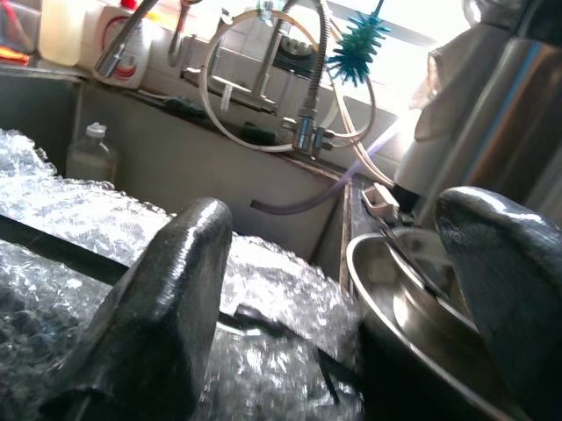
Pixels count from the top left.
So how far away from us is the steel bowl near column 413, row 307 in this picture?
19.6 cm
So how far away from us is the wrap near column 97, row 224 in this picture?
17.8 cm
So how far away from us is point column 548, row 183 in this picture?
36.7 cm
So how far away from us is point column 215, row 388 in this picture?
12.7 cm
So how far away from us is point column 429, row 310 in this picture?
18.7 cm
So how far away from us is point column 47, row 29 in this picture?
65.0 cm
